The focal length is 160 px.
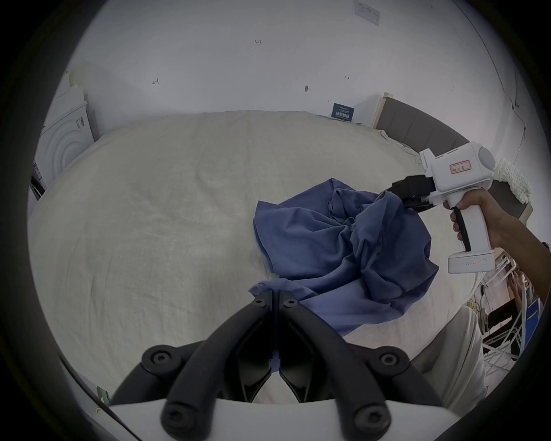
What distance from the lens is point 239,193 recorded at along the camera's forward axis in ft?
0.979

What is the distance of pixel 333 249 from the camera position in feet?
0.719

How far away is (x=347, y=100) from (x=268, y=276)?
127.9cm

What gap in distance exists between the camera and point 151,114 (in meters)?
0.726

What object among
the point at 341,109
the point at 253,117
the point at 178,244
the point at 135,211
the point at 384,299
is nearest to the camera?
the point at 384,299

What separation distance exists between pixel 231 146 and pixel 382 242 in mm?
432

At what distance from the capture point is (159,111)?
735 millimetres

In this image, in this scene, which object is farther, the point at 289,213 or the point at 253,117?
the point at 253,117

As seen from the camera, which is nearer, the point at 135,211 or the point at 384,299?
the point at 384,299

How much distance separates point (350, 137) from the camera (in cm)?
63.6

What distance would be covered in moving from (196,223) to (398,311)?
32.9 cm

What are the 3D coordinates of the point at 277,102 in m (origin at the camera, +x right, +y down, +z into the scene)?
(0.007, -0.768, 0.874)

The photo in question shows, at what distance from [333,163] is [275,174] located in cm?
18.8

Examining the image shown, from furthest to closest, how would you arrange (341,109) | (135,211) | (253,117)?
1. (341,109)
2. (253,117)
3. (135,211)

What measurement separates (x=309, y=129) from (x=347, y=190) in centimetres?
48.2

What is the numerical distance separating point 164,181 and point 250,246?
0.250 metres

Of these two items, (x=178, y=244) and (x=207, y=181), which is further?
(x=207, y=181)

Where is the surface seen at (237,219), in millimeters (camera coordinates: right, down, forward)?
(-63, -2, 258)

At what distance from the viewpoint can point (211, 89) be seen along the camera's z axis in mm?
733

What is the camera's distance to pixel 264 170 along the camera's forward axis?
35.5cm

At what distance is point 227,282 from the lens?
0.190 m

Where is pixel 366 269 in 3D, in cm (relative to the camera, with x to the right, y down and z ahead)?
(11.3, 6.1, 17.8)

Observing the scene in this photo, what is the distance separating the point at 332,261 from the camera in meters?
0.208
